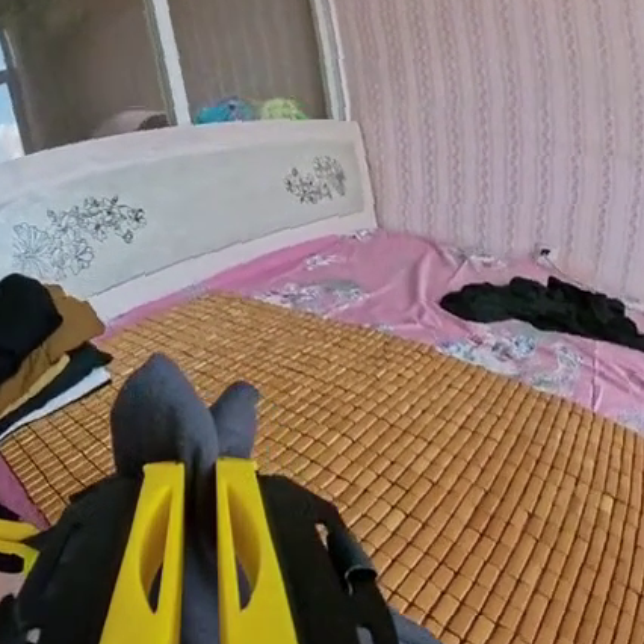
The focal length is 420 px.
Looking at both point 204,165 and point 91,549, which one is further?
point 204,165

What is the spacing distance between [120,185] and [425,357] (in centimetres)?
100.6

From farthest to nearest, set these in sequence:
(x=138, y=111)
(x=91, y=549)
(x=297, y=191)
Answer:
(x=297, y=191) → (x=138, y=111) → (x=91, y=549)

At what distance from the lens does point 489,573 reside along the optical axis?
18.61 inches

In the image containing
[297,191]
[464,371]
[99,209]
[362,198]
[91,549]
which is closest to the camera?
[91,549]

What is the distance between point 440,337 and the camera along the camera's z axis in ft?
3.60

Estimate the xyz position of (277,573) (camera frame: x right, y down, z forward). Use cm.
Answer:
(-0.7, 4.7, 7.1)

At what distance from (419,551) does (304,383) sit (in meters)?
0.44

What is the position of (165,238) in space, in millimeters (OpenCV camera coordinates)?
(-494, -296, 1355)

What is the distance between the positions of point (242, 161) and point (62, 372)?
112.0cm

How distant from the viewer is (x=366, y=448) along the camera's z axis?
68.9 cm

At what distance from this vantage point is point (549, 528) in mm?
545

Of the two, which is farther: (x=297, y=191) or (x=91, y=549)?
(x=297, y=191)

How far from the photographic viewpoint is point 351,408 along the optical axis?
79.2cm

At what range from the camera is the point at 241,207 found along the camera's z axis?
5.251 feet

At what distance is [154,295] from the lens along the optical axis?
1332mm

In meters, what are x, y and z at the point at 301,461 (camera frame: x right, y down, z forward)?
(-0.028, 0.218, 0.650)

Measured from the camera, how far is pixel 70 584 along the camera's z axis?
0.06 meters

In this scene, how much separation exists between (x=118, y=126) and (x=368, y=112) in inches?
48.76

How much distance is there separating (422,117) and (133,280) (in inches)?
60.49

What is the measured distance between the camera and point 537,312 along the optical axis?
4.083 feet

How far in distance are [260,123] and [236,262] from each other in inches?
23.10

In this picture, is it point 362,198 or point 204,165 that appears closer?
point 204,165
